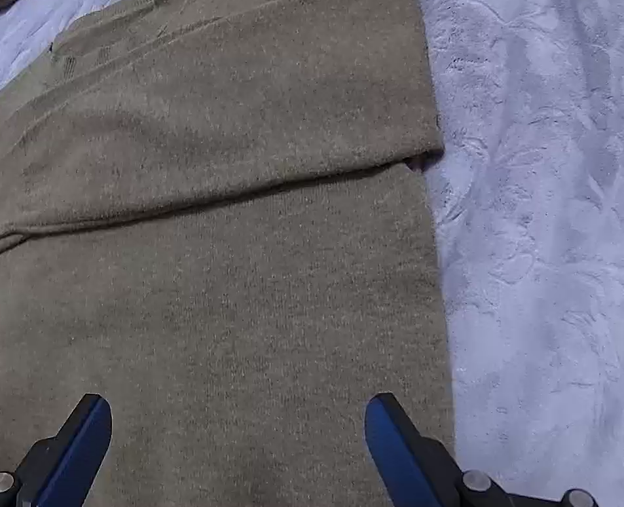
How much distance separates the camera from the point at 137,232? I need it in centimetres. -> 23.1
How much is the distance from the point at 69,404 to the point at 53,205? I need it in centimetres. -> 14.3
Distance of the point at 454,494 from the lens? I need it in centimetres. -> 6.9
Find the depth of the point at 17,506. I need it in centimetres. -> 5.1
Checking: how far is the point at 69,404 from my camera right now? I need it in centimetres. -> 20.7
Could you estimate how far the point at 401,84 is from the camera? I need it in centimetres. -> 22.5
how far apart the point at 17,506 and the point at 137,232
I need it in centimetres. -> 19.8
